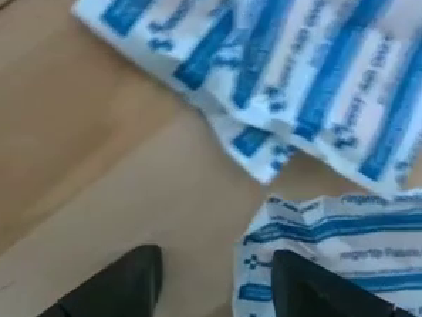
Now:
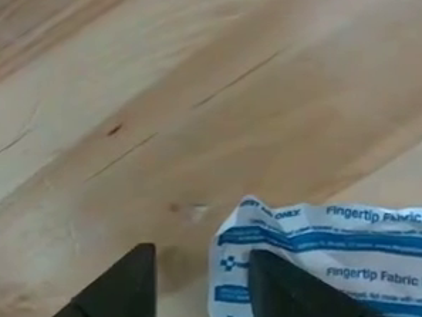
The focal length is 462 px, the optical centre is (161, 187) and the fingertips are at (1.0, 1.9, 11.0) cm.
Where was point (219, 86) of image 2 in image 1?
out of view
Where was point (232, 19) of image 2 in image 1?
out of view
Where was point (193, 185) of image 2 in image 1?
out of view
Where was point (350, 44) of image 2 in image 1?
[12, 87]
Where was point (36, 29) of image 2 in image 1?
out of view
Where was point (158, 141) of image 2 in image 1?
out of view
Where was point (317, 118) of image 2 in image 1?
out of view
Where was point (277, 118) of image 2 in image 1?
out of view
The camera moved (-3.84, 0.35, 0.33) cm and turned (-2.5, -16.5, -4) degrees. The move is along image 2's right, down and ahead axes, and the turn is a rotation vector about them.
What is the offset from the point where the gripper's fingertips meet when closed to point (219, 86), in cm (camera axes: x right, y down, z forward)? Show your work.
Match in image 1: out of view, so can't triangulate
Depth ≈ 9.6 cm
Right of the camera = (x - centre x) · depth / focal length = (219 - 161) · 9.6 / 462 = 1.2 cm
Down from the camera = (y - centre y) · depth / focal length = (86 - 187) · 9.6 / 462 = -2.1 cm
Offset = (right, down, depth) - fingertips = (1.2, -2.1, 9.6) - (1.0, 1.9, 11.0) = (0.2, -4.0, -1.4) cm
Would closing now pinch that exact spot? no
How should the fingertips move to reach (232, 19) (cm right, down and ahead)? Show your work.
Match in image 1: out of view, so can't triangulate
Depth ≈ 9.2 cm
Right of the camera = (x - centre x) · depth / focal length = (232 - 161) · 9.2 / 462 = 1.4 cm
Down from the camera = (y - centre y) · depth / focal length = (19 - 187) · 9.2 / 462 = -3.3 cm
Offset = (right, down, depth) - fingertips = (1.4, -3.3, 9.2) - (1.0, 1.9, 11.0) = (0.4, -5.2, -1.8) cm
Would closing now pinch that exact spot? no
